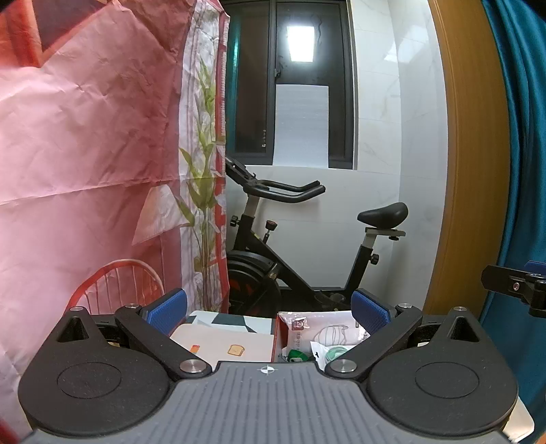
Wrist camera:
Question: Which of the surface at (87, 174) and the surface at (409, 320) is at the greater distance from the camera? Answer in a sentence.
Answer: The surface at (87, 174), it's more distant.

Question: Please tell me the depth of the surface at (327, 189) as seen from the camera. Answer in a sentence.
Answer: I'd estimate 4.5 feet.

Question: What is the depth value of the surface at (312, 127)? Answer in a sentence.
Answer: The depth is 4.7 feet.

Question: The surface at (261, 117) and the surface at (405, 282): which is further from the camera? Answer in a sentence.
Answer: I think the surface at (261, 117).

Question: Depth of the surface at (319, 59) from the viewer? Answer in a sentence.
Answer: It's roughly 4.3 feet from the lens.

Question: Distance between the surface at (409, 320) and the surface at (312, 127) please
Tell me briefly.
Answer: Straight line: 4.9 feet.

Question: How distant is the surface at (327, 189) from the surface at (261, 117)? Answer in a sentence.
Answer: It's about 2.0 feet.

